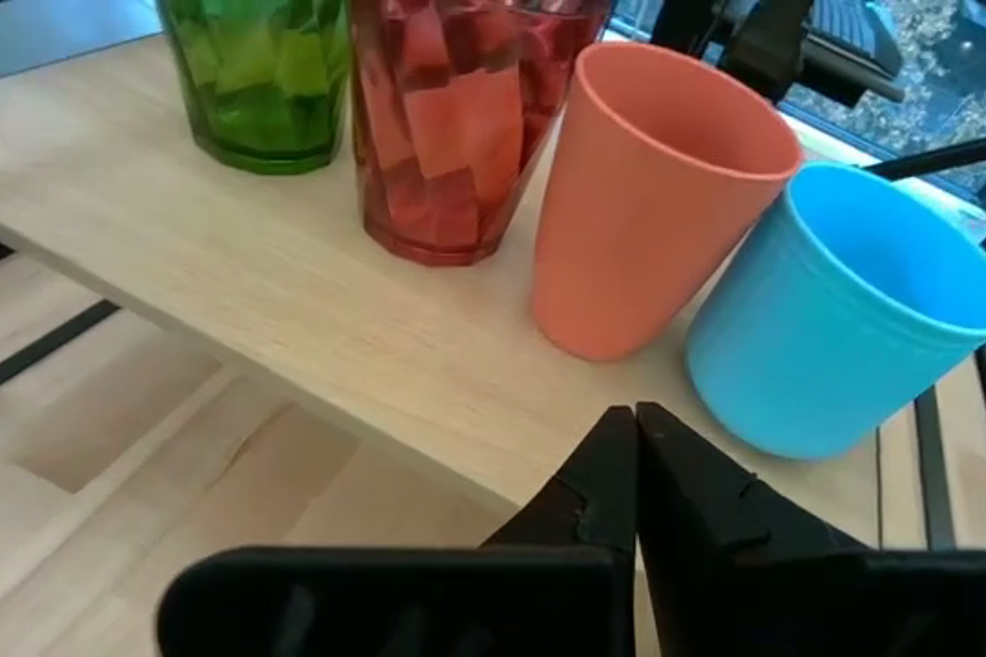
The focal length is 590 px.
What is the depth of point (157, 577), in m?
0.27
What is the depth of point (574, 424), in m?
0.22
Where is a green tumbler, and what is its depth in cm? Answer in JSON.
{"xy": [260, 48], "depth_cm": 21.6}
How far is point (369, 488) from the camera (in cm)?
32.7
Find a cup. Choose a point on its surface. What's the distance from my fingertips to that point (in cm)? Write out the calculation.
Where the fingertips would meet: pixel (622, 438), depth ~ 11.0 cm
Cup: pixel (678, 156), depth ~ 16.6 cm
Ahead = object depth - fingertip depth = 16.6 - 11.0 = 5.6 cm
Right of the fingertips ~ 2.1 cm
Down from the fingertips ~ -6.9 cm
Total distance = sqrt(ahead**2 + right**2 + down**2) = sqrt(5.6**2 + 2.1**2 + (-6.9)**2) = 9.1 cm
